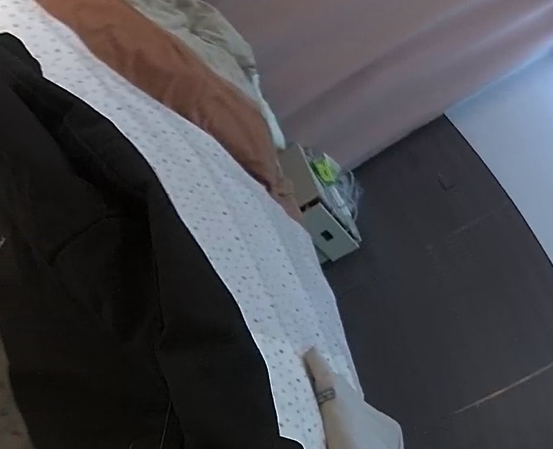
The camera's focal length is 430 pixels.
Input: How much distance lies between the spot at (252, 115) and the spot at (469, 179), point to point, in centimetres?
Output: 135.3
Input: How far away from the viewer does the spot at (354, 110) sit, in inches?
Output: 77.2
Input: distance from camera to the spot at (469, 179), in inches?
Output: 76.7
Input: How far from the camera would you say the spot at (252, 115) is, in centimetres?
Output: 106.4
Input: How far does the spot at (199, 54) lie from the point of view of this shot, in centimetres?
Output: 107.3
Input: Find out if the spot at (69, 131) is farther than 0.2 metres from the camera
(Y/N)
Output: N.
